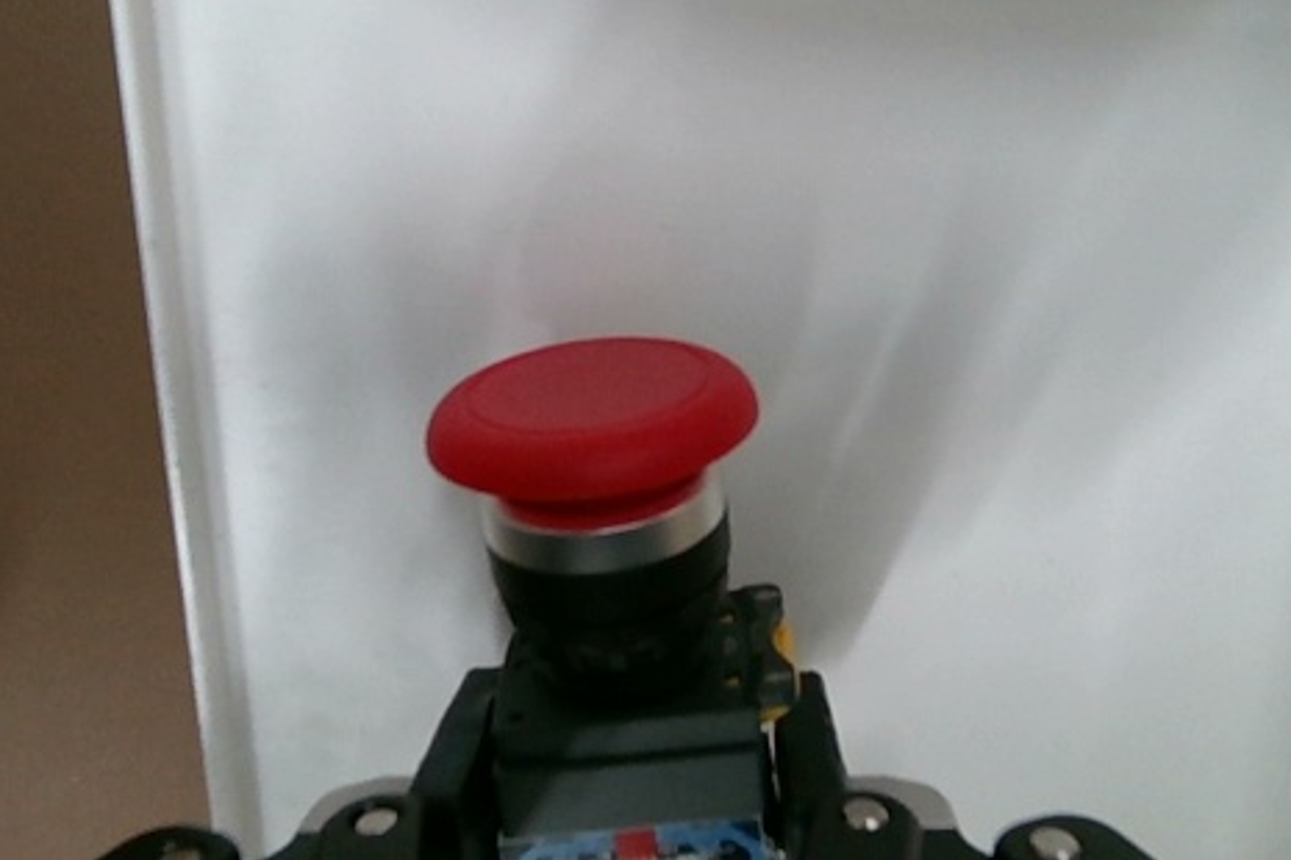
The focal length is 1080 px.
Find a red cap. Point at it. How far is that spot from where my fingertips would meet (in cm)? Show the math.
Where the fingertips would meet: at (643, 725), depth ≈ 16.4 cm
Red cap: at (601, 434), depth ≈ 12.3 cm
Ahead = object depth - fingertip depth = 12.3 - 16.4 = -4.1 cm
Right of the fingertips ≈ -0.2 cm
Down from the fingertips ≈ -4.8 cm
Total distance = sqrt(ahead^2 + right^2 + down^2) = sqrt((-4.1)^2 + (-0.2)^2 + (-4.8)^2) = 6.3 cm
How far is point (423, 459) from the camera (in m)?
0.186
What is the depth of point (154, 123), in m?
0.170
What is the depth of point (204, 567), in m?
0.183
